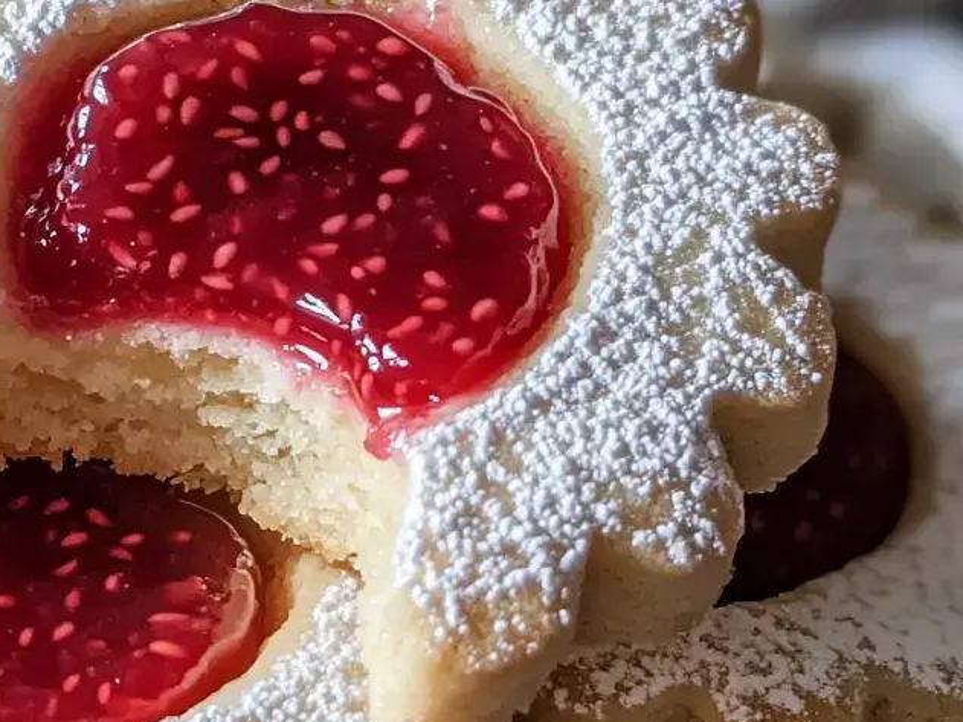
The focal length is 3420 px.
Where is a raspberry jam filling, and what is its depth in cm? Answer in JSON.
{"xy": [296, 202], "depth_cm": 19.7}
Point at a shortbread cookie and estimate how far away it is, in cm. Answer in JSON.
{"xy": [318, 234], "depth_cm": 19.6}
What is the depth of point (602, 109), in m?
0.201
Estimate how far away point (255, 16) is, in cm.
20.4
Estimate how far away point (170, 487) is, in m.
0.207
